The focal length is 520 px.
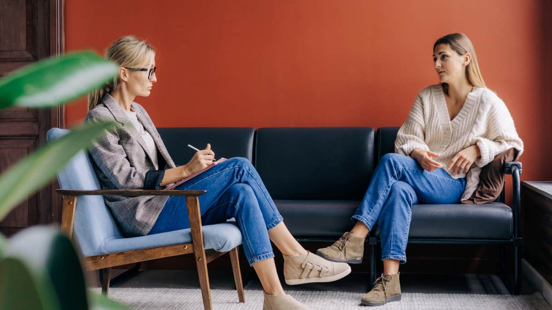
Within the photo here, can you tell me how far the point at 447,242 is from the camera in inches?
102

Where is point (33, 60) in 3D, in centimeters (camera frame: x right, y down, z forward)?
(-167, -66, 363)

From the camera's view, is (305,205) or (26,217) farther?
(26,217)

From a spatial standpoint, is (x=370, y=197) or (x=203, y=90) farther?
(x=203, y=90)

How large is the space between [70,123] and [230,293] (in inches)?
73.0

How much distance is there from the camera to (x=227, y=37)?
3.53m

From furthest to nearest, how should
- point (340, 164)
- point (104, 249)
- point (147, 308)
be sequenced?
point (340, 164), point (147, 308), point (104, 249)

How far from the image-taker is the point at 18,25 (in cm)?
371

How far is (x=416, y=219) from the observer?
102 inches

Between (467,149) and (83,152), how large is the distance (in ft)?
6.10

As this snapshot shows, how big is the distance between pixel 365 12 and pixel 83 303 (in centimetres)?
336

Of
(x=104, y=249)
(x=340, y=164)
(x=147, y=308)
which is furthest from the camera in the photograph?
(x=340, y=164)

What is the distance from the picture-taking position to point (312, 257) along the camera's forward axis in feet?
7.73

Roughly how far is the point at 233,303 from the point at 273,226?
49 centimetres

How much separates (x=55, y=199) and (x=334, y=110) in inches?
79.0

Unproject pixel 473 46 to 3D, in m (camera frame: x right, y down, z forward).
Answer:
(1.18, -0.65, 3.13)

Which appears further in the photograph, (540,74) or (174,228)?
(540,74)

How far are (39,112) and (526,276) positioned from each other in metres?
3.36

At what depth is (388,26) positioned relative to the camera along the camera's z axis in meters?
3.35

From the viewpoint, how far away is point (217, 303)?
8.31 feet

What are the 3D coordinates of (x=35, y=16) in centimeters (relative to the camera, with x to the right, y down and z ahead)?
(-169, -97, 369)

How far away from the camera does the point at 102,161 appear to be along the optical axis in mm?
2123

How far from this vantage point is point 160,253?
2.03 meters
